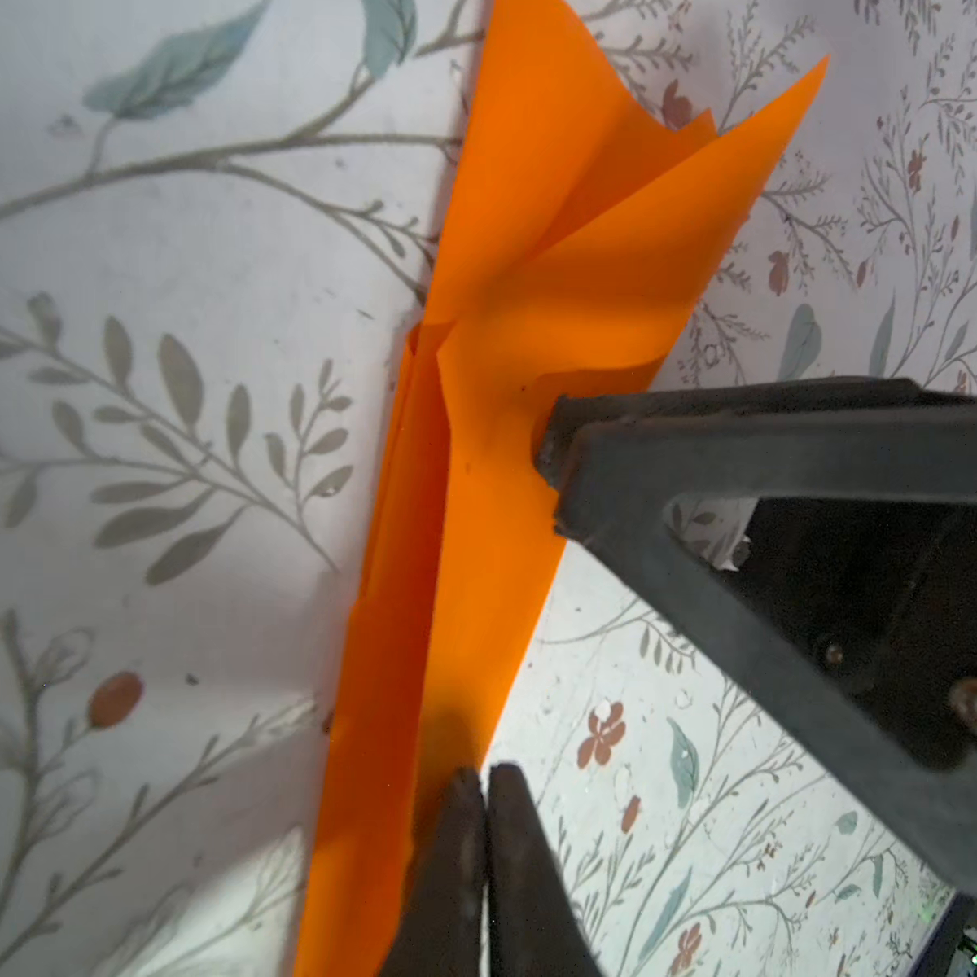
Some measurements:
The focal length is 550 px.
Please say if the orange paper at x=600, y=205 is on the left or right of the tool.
right
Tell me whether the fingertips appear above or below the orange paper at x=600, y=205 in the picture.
below
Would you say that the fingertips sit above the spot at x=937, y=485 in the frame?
no
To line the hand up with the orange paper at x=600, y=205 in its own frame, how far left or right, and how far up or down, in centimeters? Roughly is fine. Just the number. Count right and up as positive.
[2, 9]
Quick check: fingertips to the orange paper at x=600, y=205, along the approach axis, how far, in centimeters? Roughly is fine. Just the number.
6
